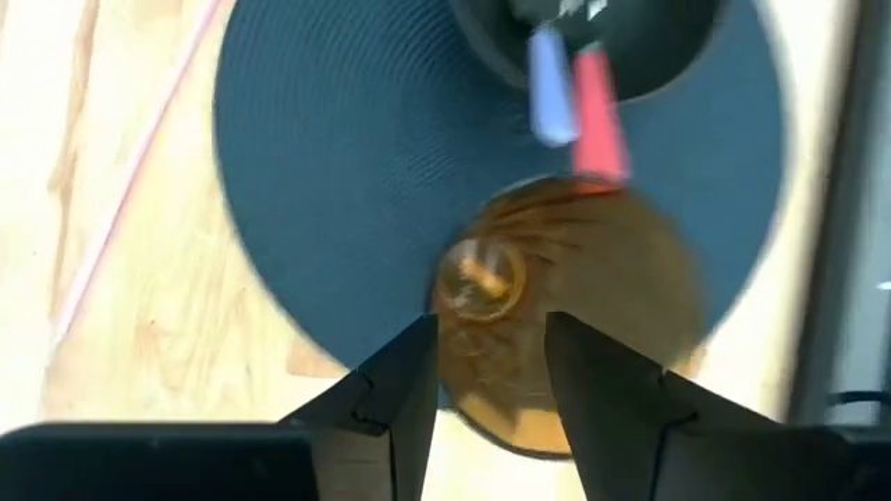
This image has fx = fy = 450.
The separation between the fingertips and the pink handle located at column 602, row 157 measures 10.9 cm.
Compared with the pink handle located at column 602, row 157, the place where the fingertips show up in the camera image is lower.
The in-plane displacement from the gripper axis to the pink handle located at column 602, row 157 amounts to 5.4 cm to the right and 2.7 cm up.
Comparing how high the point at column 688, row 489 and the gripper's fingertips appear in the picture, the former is lower.
